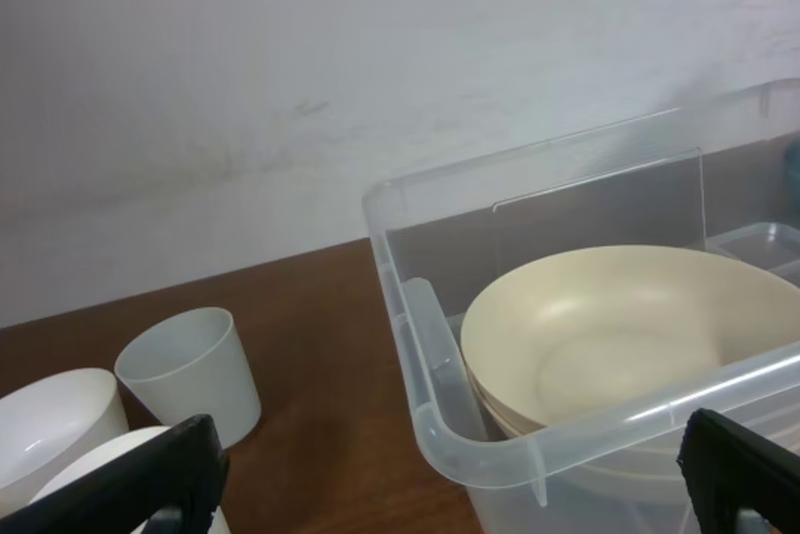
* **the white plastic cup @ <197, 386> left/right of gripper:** left
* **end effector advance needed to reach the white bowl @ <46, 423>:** 0.21m
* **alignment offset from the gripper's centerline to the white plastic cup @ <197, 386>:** 0.17m left; 0.13m down
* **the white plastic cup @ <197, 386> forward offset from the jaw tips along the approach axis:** 0.17m
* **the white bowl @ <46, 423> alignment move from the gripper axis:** 0.32m left; 0.20m down
